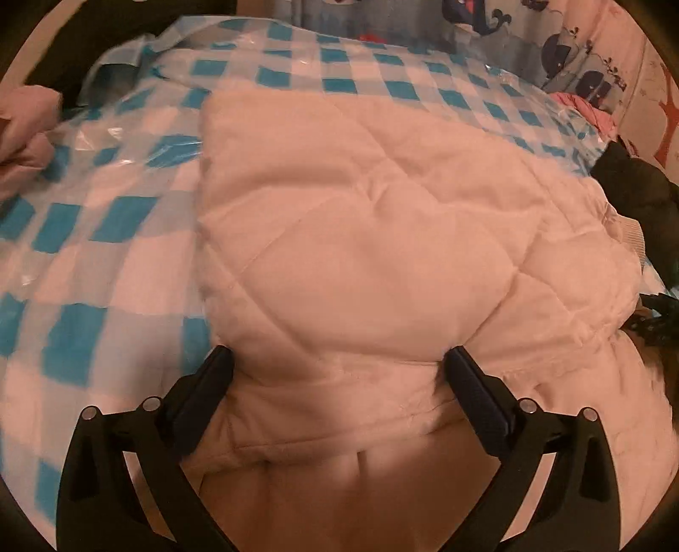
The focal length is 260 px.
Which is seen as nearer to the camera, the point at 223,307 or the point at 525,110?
the point at 223,307

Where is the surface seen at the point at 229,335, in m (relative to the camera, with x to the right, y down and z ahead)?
(-0.046, 0.025, 0.104)

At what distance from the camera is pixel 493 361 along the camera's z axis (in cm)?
11.1

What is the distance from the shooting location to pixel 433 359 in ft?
0.361

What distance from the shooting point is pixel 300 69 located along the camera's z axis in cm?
32.9

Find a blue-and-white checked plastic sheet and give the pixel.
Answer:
(106,220)

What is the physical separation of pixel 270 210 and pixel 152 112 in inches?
10.65

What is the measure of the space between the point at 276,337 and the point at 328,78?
1.372 ft

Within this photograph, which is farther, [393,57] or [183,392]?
[393,57]

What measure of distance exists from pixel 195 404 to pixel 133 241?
0.127m

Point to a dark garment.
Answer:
(632, 203)

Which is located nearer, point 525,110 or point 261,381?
point 261,381

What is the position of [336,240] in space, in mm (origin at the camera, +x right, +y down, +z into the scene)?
(0, -16, 115)

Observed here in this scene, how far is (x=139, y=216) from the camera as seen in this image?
0.498 ft

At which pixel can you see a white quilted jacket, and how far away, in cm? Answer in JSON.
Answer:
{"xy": [360, 220], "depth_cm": 11.9}

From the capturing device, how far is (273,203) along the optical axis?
119 mm

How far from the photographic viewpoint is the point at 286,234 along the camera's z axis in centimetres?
11.4

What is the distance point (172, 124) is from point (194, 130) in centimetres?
3.2

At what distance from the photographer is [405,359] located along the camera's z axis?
4.29 inches

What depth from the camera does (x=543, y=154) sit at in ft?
1.091
